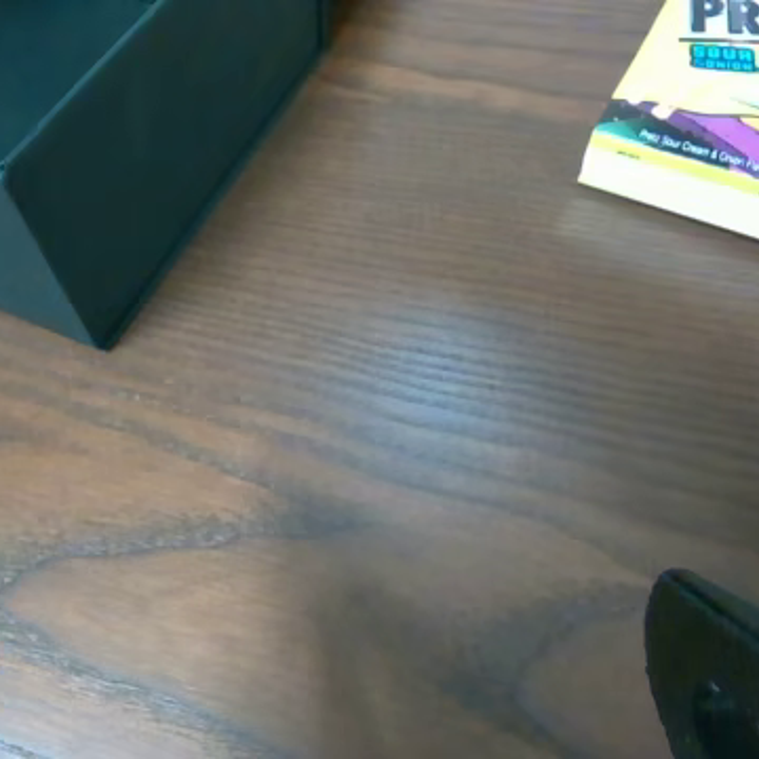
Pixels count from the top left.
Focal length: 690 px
### which direction should the gripper slide sideways so it gets farther from the Pretz packet?
left

### Looking at the image, is the container at pixel (55, 146) to the left or to the right of the gripper's fingertips?
left

